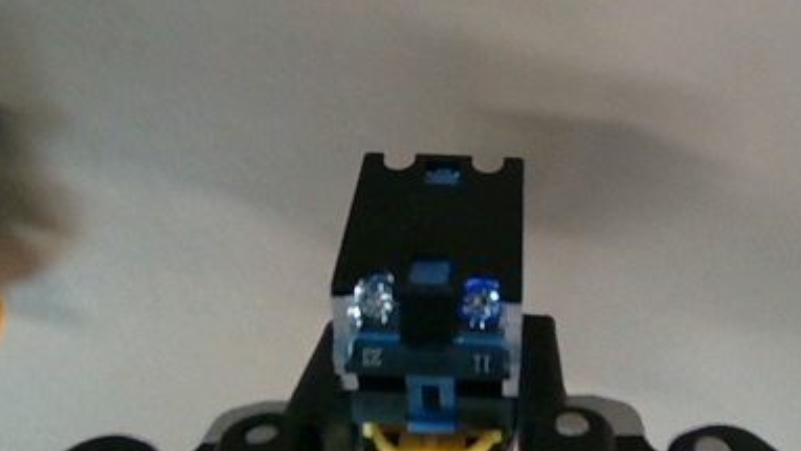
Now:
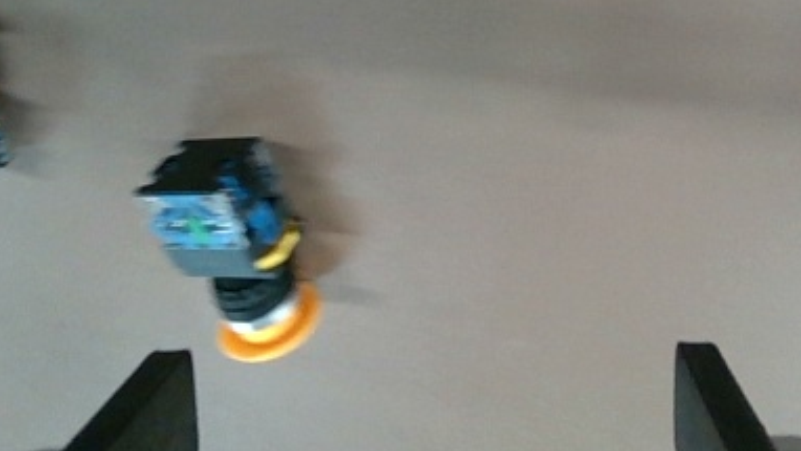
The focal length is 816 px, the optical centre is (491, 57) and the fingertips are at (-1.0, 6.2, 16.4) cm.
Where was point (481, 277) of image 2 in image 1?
[226, 313]
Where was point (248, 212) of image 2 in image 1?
out of view
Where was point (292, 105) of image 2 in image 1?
[0, 43]
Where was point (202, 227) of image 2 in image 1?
out of view
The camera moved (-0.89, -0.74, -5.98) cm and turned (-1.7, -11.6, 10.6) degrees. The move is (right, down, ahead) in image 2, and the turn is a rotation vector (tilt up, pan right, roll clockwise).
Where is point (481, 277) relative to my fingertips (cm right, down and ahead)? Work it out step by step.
Same point in image 1: (226, 313)
Lens distortion: small
Corrected for the turn = (226, 313) rotated by (1.7, 11.6, -10.6) degrees = (446, 305)
Disparity in x = 446 − 481 = -35 px
Pixels from centre = 446 − 491 = -45 px
Depth = (focal length × move right − pixels from centre × move ahead) / disparity = (816 × (-0.89) − (-45) × (-5.98)) / (-35) = (-726.24 − 269.1) / (-35) = -995.34 / (-35) = 28.4 cm
Right of the camera = (x − centre x) × depth / focal length = (481 − 491) × 28.4 / 816 = -0.3 cm
Down from the camera = (y − centre y) × depth / focal length = (277 − 57) × 28.4 / 816 = 7.7 cm
Offset = (right, down, depth) − fingertips = (-0.3, 7.7, 28.4) − (-1.0, 6.2, 16.4) = (0.7, 1.5, 12.0) cm
Is that point where the fingertips would close? no
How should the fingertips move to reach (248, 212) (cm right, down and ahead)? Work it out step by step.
Same point in image 1: out of view, so can't triangulate
Estimated depth ≈ 26.7 cm
Right of the camera = (x − centre x) × depth / focal length = (248 − 491) × 26.7 / 816 = -8.0 cm
Down from the camera = (y − centre y) × depth / focal length = (212 − 57) × 26.7 / 816 = 5.1 cm
Offset = (right, down, depth) − fingertips = (-8.0, 5.1, 26.7) − (-1.0, 6.2, 16.4) = (-7.0, -1.1, 10.3) cm
Is that point where the fingertips would close? no
